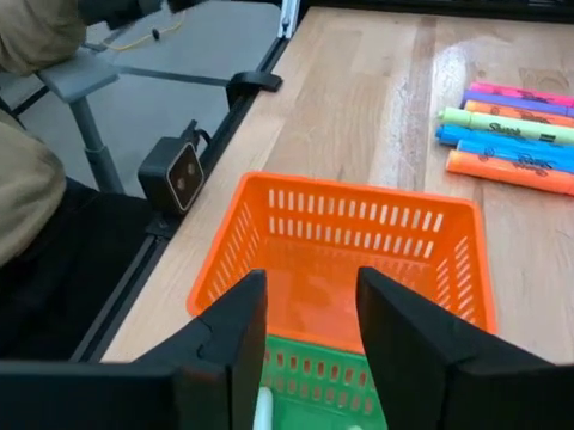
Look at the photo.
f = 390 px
Straight-line range from the fingertips to the orange tray at (341, 263): 18 cm.
Straight-line range from the fingertips to the markers at (525, 131): 33 cm.
